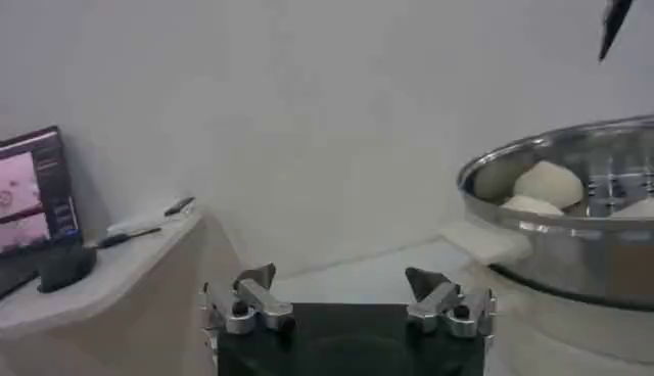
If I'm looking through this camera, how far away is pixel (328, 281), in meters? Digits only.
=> 0.697
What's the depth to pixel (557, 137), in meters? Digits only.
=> 0.452
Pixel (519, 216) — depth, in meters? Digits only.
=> 0.279
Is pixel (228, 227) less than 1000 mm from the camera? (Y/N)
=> Y
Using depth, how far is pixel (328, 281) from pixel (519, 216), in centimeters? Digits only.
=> 47.7
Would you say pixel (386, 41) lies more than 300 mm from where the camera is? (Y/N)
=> Y
